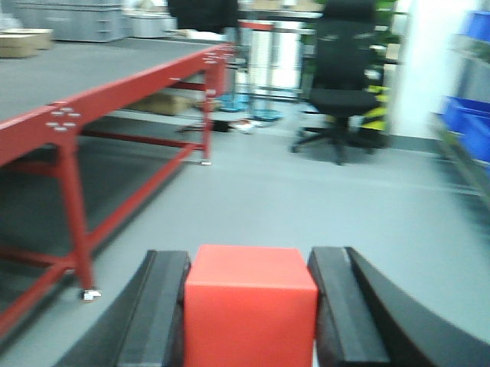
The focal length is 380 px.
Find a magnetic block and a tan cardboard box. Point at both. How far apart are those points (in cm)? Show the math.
Magnetic block: pixel (250, 296), depth ≈ 9.1 cm
Tan cardboard box: pixel (14, 45), depth ≈ 181.8 cm
Difference in the image plane ≈ 126.3 cm
Depth difference = 181.8 − 9.1 = 172.7 cm
Total distance = √(difference in the image plane² + depth difference²) = √(126.3² + 172.7²) = 214.0 cm
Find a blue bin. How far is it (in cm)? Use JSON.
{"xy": [458, 107], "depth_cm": 229.9}
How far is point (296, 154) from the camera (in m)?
2.843
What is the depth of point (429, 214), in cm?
210.1
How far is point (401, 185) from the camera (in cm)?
241.7
